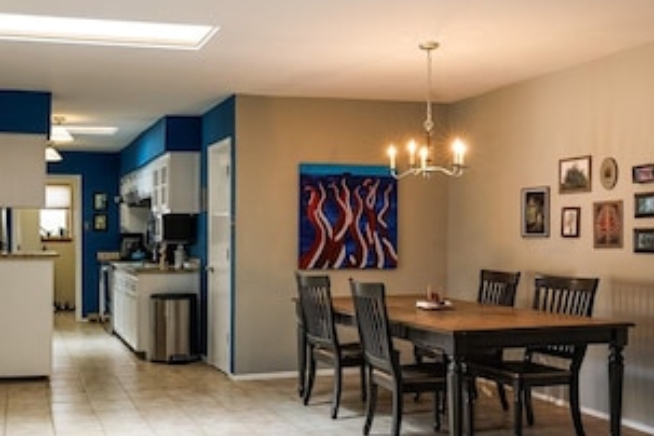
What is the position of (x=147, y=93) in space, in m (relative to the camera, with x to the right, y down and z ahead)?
(-1.51, -1.04, 6.44)

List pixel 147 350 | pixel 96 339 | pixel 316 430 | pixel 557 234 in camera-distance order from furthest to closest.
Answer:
pixel 96 339, pixel 147 350, pixel 557 234, pixel 316 430

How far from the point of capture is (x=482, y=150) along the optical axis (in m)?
6.80

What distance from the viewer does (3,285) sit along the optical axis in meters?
5.88

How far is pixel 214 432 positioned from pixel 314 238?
2400 mm

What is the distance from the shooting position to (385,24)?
4.51 meters

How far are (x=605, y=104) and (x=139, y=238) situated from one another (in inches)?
243

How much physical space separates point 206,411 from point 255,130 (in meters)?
2.44

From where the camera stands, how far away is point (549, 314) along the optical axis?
490cm

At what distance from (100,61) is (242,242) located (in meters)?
2.01

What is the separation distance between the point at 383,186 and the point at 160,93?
2.10m

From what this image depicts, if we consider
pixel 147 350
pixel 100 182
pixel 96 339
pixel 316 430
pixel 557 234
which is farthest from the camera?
pixel 100 182

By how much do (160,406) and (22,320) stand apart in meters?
1.47

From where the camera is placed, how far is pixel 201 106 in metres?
7.23

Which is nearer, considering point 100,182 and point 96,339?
point 96,339

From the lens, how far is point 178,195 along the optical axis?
764 centimetres

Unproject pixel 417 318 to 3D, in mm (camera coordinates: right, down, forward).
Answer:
(495, 572, 4547)

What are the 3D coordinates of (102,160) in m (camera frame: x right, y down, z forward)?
(-3.25, -0.83, 11.01)

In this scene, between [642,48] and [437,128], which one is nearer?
[642,48]

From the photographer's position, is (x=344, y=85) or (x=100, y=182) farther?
(x=100, y=182)

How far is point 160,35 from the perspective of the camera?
4.82m

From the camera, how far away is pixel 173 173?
7654 millimetres

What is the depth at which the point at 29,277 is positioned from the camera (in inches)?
235
